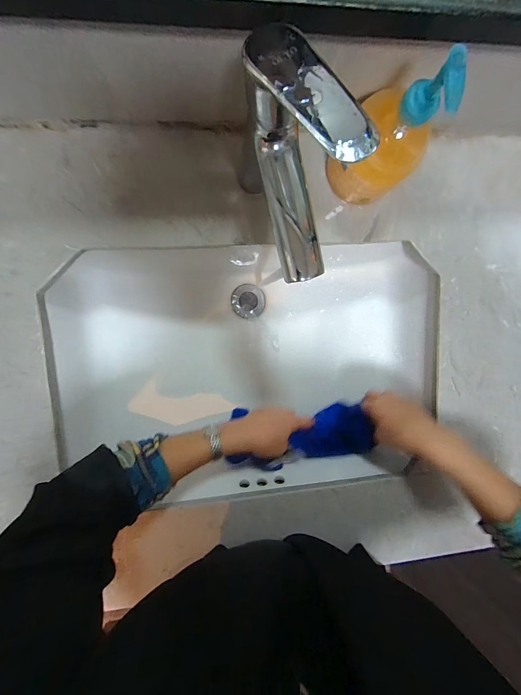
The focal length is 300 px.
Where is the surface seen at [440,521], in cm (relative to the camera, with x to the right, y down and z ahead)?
(27.1, 26.2, 44.5)

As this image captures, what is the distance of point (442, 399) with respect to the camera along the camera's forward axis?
42.2 cm

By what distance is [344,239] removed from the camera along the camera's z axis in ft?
1.25

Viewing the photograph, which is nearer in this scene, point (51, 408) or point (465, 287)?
point (51, 408)

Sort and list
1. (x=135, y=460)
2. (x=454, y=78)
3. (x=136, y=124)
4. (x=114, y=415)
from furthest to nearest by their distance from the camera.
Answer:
1. (x=114, y=415)
2. (x=136, y=124)
3. (x=135, y=460)
4. (x=454, y=78)

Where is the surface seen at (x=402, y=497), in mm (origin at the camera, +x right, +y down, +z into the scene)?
(210, 222, 436)

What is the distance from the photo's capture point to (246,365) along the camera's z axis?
0.54 meters

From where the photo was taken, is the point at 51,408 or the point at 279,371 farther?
the point at 279,371

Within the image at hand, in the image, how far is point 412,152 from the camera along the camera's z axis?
0.30m

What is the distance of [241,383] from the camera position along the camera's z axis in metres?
0.54

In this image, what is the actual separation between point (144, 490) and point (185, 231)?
298 millimetres

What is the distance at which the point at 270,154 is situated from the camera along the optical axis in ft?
0.82

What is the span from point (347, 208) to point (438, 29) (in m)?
0.17

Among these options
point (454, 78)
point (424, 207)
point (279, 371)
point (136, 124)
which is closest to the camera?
point (454, 78)

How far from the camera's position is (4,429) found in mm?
358

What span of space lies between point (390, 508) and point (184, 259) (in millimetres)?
499

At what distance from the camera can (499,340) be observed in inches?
16.86

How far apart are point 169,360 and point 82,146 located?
0.999 ft

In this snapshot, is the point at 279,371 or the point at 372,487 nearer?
the point at 372,487

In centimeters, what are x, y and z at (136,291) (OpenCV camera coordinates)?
(-19.4, -8.8, 46.0)

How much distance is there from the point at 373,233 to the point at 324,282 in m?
0.15

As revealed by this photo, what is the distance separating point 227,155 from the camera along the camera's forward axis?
0.35m

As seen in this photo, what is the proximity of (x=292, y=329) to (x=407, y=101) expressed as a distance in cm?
34.6
